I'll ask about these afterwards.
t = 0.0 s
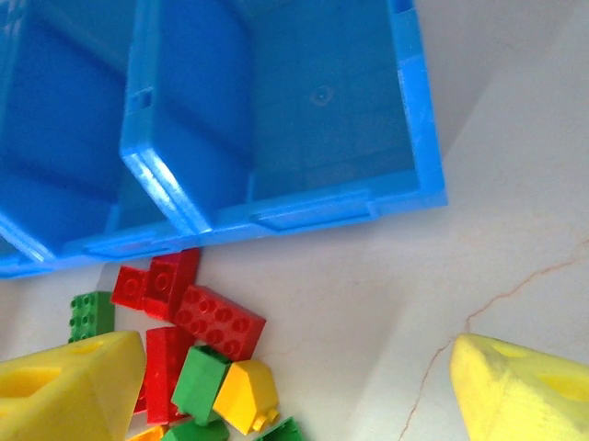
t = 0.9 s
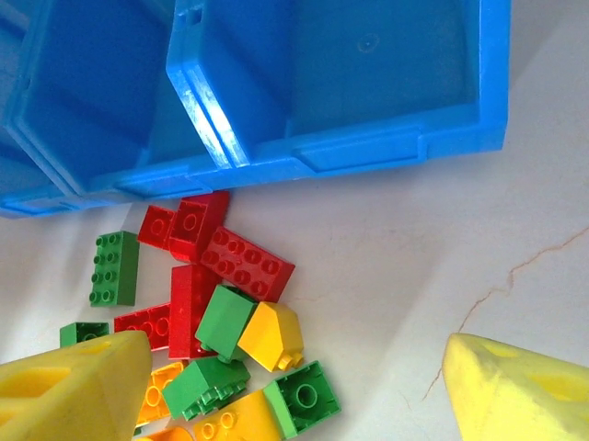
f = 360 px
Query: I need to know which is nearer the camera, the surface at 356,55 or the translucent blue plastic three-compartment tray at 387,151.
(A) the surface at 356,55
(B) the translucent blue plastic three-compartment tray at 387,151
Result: B
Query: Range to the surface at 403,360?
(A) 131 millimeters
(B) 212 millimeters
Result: B
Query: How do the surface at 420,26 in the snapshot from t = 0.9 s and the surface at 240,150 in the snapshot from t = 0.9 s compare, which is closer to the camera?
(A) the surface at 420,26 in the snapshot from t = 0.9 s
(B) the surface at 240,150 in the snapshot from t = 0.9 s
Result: B
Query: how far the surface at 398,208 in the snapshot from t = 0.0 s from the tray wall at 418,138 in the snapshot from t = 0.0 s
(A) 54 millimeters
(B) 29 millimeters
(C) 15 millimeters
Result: A
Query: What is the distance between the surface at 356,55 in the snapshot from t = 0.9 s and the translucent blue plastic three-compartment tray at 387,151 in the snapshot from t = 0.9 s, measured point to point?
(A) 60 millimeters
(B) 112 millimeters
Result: B
